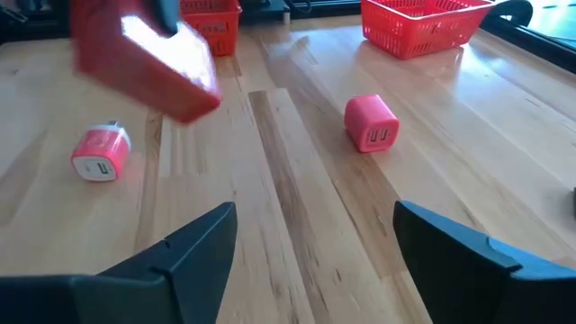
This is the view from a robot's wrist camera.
(1) If the two vertical halves of the frame changed places, would the red block near 155,66 be found to the right of the centre line?
Solution: Yes
(2) In a Ken Burns effect going from the pink cube charger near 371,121 to the red block near 155,66, does the view drift right or left?
Solution: Left
(3) Someone ordered these by distance from the lens, farthest first: the red block near 155,66, then the pink cube charger. Is that wrong or correct?
Solution: Wrong
